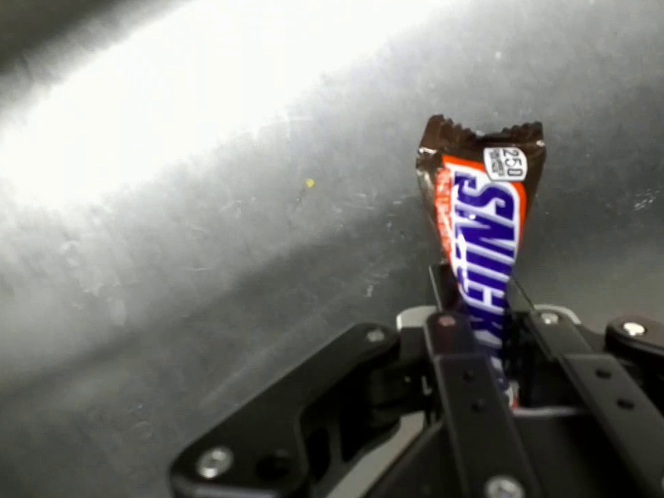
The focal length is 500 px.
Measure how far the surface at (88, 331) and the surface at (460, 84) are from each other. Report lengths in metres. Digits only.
0.171

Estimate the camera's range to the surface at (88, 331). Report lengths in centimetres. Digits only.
20.8

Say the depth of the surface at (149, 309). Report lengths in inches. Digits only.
8.1

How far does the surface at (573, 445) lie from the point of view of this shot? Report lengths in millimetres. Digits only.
83

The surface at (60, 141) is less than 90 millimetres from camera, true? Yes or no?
No

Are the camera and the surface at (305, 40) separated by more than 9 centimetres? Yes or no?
Yes

